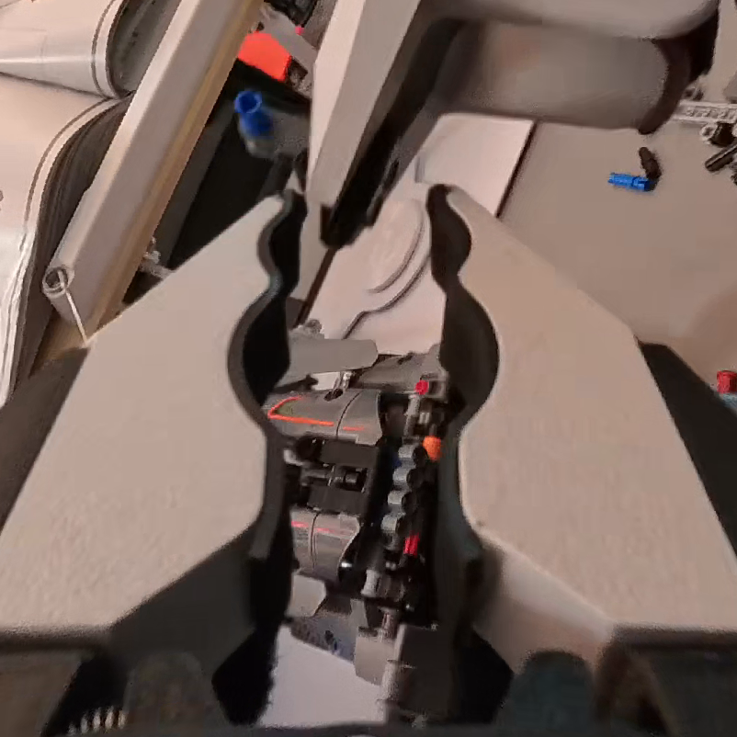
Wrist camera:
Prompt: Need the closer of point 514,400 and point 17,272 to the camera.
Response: Point 514,400.

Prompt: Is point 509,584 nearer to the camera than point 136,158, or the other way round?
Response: Point 509,584.

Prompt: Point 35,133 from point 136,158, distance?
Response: 44 mm.

